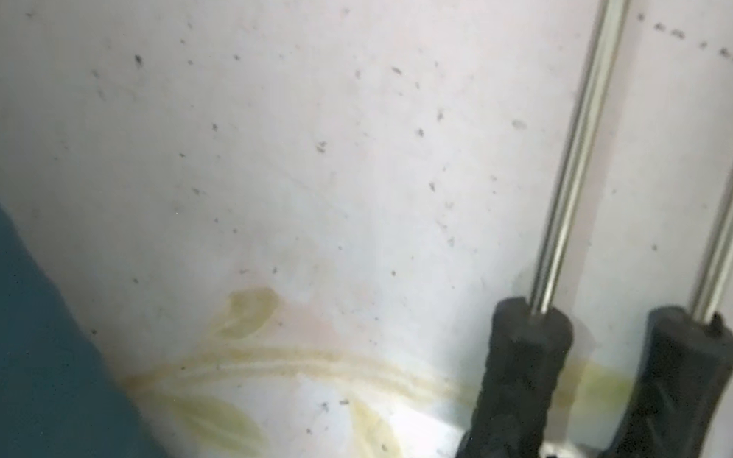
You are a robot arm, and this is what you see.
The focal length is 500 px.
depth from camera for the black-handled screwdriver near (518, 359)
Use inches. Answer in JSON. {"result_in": 3.5}
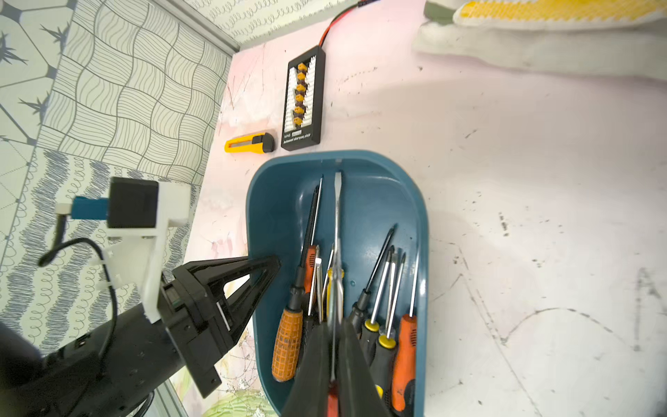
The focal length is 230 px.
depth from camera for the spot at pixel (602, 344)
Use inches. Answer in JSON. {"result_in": 6.3}
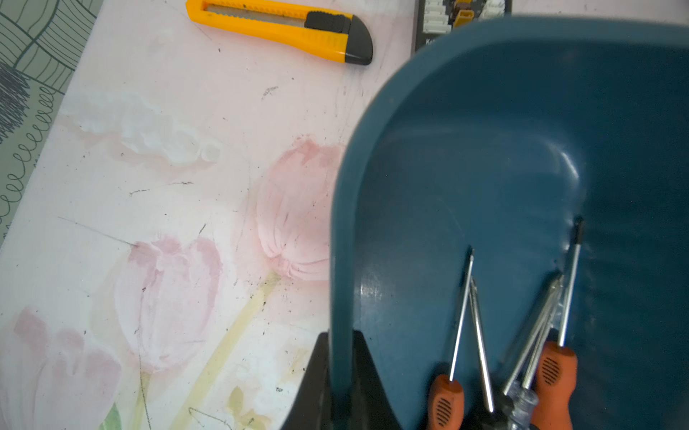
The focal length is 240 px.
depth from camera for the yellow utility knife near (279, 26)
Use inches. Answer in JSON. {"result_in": 7.5}
